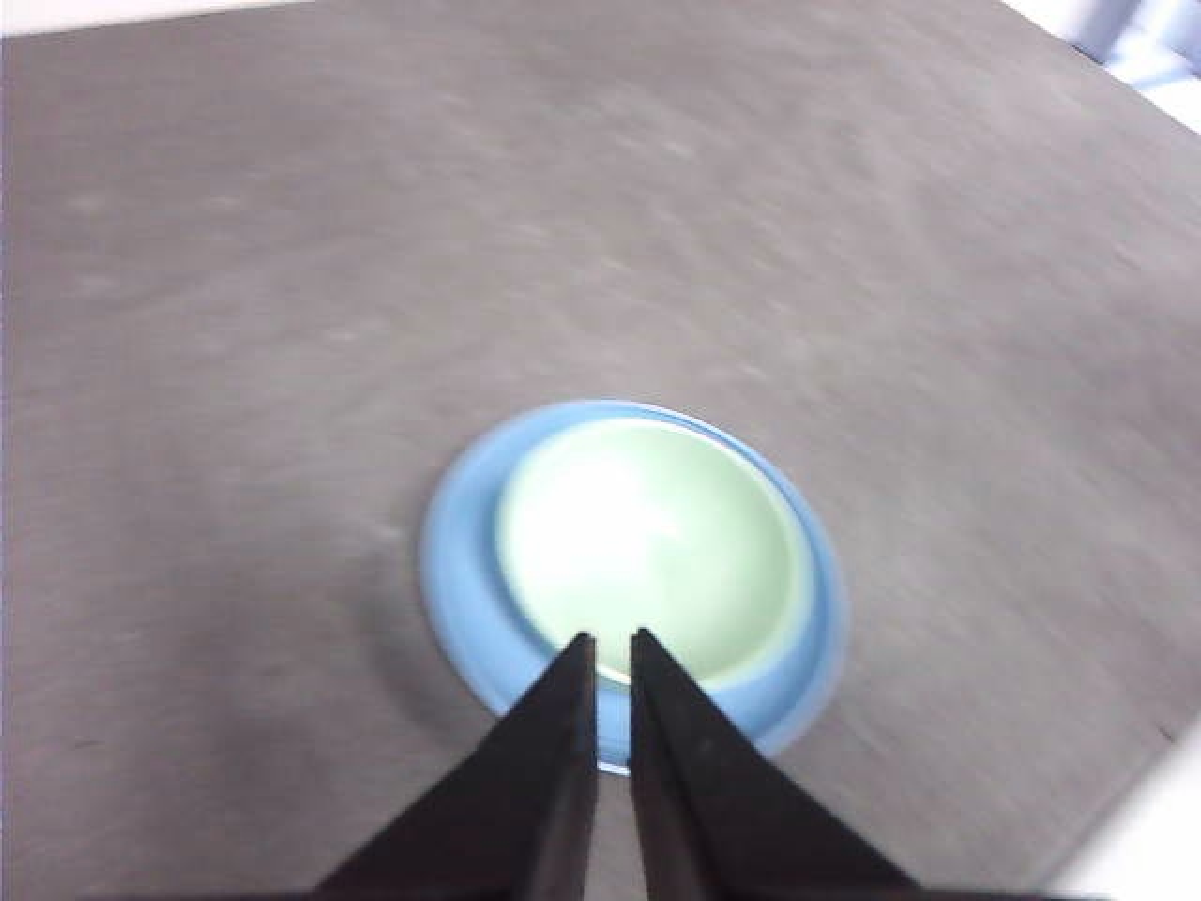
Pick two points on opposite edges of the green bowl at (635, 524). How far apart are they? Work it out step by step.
True size ≈ 16.3 cm
Edges: (495, 542), (814, 562)
Size in the image = √((814 − 495)² + (562 − 542)²) = 320 px
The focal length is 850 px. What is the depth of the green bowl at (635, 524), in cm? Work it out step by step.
Depth = focal length × true size ÷ size in the image = 850 × 16.3 ÷ 320 = 43.3 cm
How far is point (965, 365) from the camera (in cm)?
58.1
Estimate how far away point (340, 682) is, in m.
0.375
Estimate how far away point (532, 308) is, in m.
0.539
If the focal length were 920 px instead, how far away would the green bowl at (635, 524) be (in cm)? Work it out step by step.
Depth = focal length × true size ÷ size in the image = 920 × 16.3 ÷ 320 = 46.9 cm
